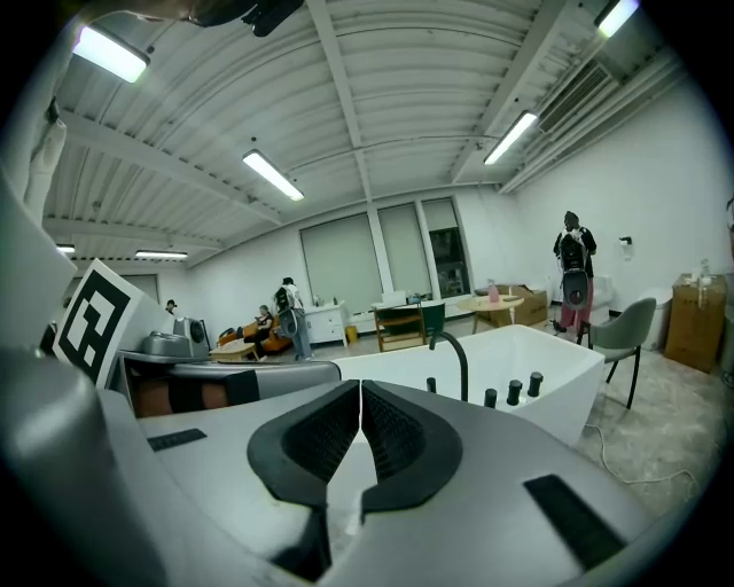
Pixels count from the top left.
Given the spot at pixel [304, 202] and the spot at pixel [220, 334], return the one closer to the camera. Tell me briefly. The spot at pixel [304, 202] is in front.
Please tell me the depth of the spot at pixel [256, 217] as seen from the camera. [feet] No need to be exact. Tell me briefly. 9 ft.
Estimate the real-world distance between the spot at pixel [462, 279] and the spot at pixel [220, 334]. [feet] No need to be exact. Tell me briefly. Estimated: 19 ft.
I'd like the distance from the camera to the spot at pixel [462, 279]. [feet] No need to be exact. Tell me briefly. I'd say 11 ft.
depth check: the spot at pixel [383, 286] vs the spot at pixel [450, 329], which is farther
Tell me briefly. The spot at pixel [383, 286] is more distant.
Estimate depth: the spot at pixel [327, 248]. [feet] No need to be exact. Tell me briefly. Its depth is about 11 ft.
dist the spot at pixel [327, 248] to the spot at pixel [383, 286] (feet)? No need to be exact. Tell me briefly. Looks like 4 ft.
